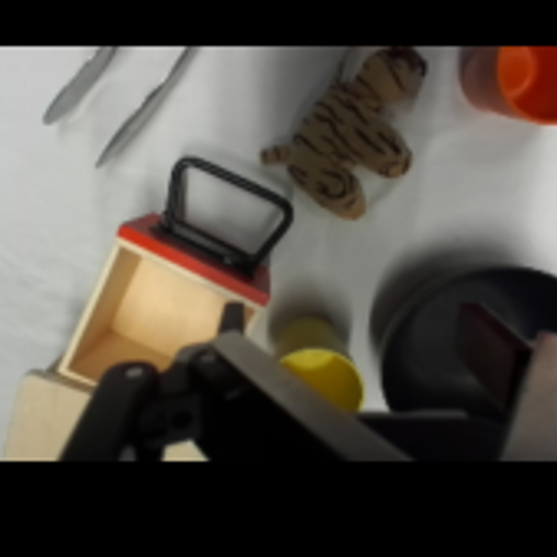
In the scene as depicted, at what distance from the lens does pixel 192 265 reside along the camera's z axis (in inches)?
11.13

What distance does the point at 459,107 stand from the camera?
12.77 inches

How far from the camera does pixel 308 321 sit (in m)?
0.373

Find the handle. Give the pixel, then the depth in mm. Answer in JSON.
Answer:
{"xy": [222, 209], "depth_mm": 354}

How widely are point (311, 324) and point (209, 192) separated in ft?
0.490

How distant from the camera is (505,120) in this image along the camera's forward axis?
1.073 feet

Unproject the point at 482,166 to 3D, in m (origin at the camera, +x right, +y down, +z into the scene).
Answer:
(0.174, -0.096, 0.339)

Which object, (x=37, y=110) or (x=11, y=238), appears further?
(x=11, y=238)

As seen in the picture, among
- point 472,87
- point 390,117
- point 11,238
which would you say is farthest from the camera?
point 11,238

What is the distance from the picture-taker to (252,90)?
32.2cm

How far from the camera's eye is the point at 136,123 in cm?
32.0

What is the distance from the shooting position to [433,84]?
12.54 inches

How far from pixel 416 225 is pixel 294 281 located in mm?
121

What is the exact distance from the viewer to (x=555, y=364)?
3.85 inches

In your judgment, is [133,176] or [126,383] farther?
[133,176]

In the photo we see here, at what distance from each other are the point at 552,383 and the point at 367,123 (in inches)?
8.54

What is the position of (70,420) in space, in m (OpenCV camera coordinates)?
(-0.163, 0.111, 0.316)

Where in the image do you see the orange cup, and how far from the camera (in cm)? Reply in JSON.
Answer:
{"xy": [548, 80], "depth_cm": 30.0}

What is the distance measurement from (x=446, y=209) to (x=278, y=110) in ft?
0.559

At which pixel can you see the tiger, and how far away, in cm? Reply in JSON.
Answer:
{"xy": [347, 130], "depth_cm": 27.3}
